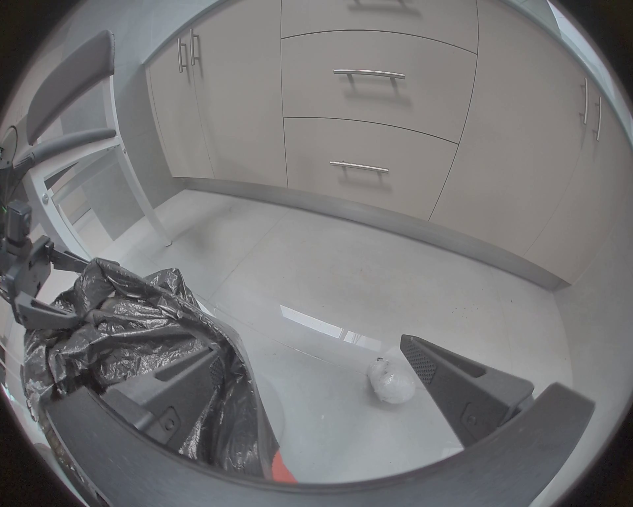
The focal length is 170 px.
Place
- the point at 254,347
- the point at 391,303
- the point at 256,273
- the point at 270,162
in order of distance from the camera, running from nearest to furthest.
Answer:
the point at 254,347, the point at 391,303, the point at 256,273, the point at 270,162

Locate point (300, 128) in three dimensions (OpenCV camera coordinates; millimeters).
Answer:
(-42, -339, 399)

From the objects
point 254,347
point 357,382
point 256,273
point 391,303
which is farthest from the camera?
point 256,273

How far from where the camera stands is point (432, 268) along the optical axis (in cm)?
45.8

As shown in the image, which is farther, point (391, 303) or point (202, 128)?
point (202, 128)

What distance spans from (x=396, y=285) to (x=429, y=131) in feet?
1.253

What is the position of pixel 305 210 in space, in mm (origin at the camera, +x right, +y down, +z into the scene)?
(-41, -170, 658)

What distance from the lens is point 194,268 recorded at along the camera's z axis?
17.58 inches

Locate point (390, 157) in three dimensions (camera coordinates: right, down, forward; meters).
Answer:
(0.183, -0.239, 0.368)

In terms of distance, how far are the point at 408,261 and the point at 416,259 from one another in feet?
0.112

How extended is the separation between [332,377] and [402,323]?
0.627 feet

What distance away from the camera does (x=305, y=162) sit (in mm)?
467

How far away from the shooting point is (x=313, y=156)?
446 millimetres

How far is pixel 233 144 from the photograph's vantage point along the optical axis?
0.499 metres

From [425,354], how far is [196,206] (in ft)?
3.069

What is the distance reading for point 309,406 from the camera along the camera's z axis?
0.773ft

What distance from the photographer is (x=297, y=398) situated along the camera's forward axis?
245 mm

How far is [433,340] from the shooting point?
31.5 cm

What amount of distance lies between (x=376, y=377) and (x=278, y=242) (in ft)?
1.437

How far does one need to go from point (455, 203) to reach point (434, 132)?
18.9 centimetres

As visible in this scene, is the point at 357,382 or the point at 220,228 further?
the point at 220,228

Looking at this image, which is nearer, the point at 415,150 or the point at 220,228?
the point at 415,150

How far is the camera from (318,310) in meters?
0.371
